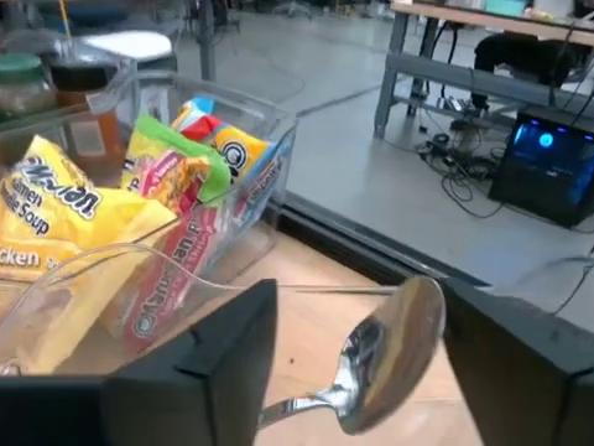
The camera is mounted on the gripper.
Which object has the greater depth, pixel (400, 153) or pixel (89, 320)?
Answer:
pixel (400, 153)
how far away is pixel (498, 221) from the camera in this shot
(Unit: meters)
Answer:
1.96 m
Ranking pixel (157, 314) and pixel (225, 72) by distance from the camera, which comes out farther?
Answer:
pixel (225, 72)
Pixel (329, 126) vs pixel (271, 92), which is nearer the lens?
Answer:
pixel (329, 126)
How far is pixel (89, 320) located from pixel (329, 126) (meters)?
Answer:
2.65 m
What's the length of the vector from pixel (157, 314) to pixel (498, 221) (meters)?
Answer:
2.03 m
